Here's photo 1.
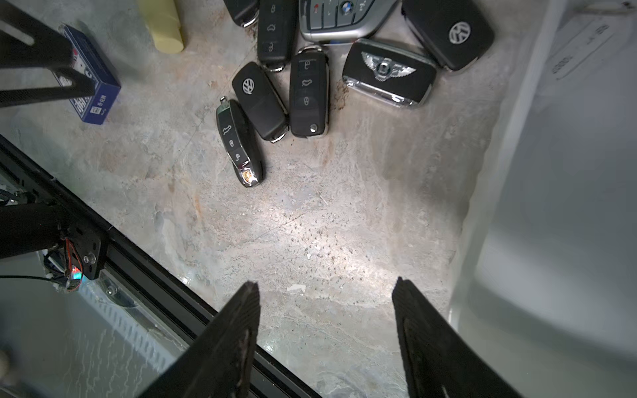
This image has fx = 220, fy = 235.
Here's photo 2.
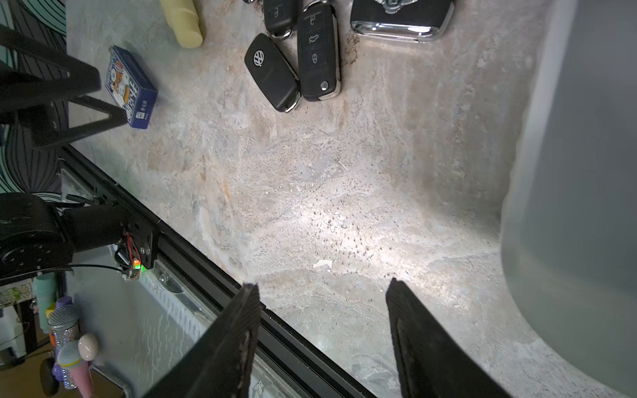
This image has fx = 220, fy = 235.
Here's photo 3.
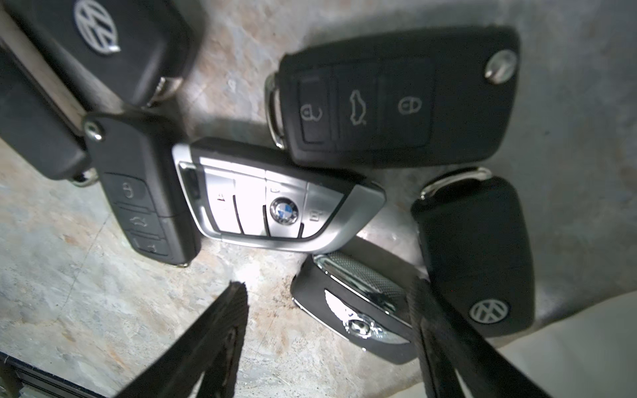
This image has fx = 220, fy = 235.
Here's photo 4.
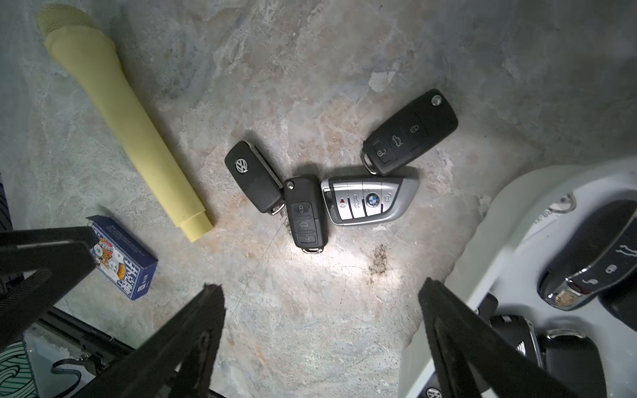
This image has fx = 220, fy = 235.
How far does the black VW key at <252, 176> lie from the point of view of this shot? About 205 mm.
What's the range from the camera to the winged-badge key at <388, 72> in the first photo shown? About 175 mm.
